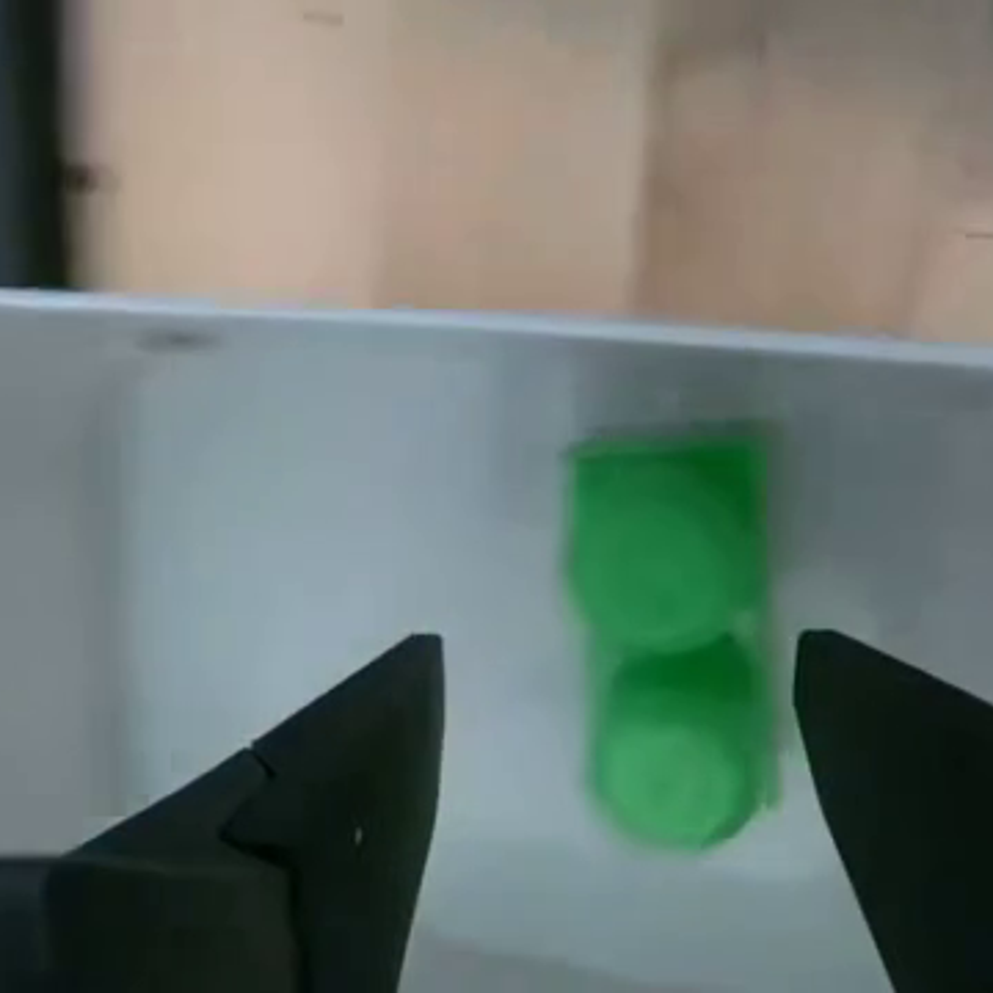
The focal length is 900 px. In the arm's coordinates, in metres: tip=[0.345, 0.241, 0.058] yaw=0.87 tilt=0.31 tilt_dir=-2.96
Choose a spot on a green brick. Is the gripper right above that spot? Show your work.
Green brick: at (668, 677)
Spot straight below the gripper: (633, 622)
Offset right in the picture ≈ 0.004 m
Offset up in the picture ≈ -0.008 m
Picture right, in the arm's axes = (cos(yaw), sin(yaw)) = (cos(0.87), sin(0.87)) = (0.645, 0.764)
Picture up, in the arm's axes = (-sin(yaw), cos(yaw)) = (-0.764, 0.645)
Move = offset right × picture right + offset up × picture up = 0.004 × (0.645, 0.764) + (-0.008) × (-0.764, 0.645) = (0.009, -0.002) m
Target = tip + move = (0.345, 0.241) + (0.009, -0.002) = (0.354, 0.239) m
Distance to move = √(0.009² + (-0.002)²) = 0.009 m
Lined up (within 0.02 m)? 0.009 < 0.02, so yes
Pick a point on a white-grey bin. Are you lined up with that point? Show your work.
White-grey bin: at (194, 470)
Spot straight below the gripper: (633, 622)
Offset right in the picture ≈ -0.094 m
Offset up in the picture ≈ 0.015 m
Picture right, in the arm's axes = (cos(yaw), sin(yaw)) = (cos(0.87), sin(0.87)) = (0.645, 0.764)
Picture up, in the arm's axes = (-sin(yaw), cos(yaw)) = (-0.764, 0.645)
Move = offset right × picture right + offset up × picture up = -0.094 × (0.645, 0.764) + 0.015 × (-0.764, 0.645) = (-0.072, -0.062) m
Target = tip + move = (0.345, 0.241) + (-0.072, -0.062) = (0.273, 0.179) m
Distance to move = √((-0.072)² + (-0.062)²) = 0.095 m
Lined up (within 0.02 m)? 0.095 ≥ 0.02, so no
